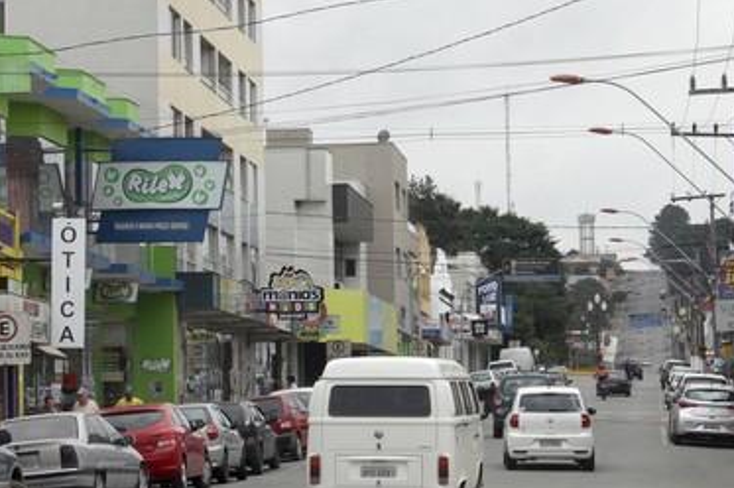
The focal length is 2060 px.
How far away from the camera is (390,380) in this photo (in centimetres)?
2496

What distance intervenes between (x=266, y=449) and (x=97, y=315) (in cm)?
1289

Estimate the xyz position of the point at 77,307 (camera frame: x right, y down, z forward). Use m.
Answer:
(-6.14, 1.36, 43.59)

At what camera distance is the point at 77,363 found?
2104 inches

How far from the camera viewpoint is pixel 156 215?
4942 centimetres

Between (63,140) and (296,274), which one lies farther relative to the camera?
(296,274)

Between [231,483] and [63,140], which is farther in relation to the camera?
[63,140]

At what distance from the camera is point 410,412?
81.4 ft

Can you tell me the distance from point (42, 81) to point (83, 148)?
4.51 meters

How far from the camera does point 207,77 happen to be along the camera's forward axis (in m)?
67.0

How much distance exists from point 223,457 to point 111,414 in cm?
345

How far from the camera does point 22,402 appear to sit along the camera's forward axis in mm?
43854

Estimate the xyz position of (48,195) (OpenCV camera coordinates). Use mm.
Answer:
(-7599, -1147, 48856)

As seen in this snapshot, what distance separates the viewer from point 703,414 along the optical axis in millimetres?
53508

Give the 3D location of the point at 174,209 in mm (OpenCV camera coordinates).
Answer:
(-4621, -824, 49173)

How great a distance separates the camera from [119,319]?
5824cm

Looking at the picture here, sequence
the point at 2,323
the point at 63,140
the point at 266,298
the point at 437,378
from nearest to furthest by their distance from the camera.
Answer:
1. the point at 437,378
2. the point at 2,323
3. the point at 63,140
4. the point at 266,298

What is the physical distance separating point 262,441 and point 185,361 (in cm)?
1985

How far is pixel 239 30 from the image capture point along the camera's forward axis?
71.7 metres

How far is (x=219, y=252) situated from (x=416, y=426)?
42314 mm

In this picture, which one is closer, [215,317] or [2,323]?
[2,323]

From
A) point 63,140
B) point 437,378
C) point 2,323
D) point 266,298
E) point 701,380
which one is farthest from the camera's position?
point 266,298

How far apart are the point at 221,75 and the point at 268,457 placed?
2745 cm
